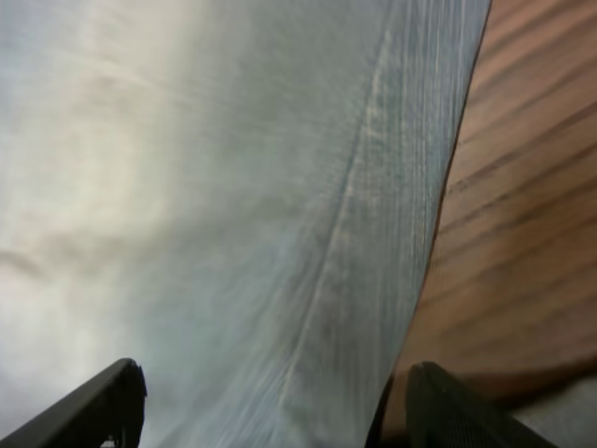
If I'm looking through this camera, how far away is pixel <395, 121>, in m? Somewhere near 0.149 m.
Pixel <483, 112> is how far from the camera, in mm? About 139 mm.
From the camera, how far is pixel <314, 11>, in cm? That's 15.4 cm.
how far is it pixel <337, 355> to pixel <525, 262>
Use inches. Approximately 2.9 in.
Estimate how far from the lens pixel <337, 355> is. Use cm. About 16.7 cm from the camera.
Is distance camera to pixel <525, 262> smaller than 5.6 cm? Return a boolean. false
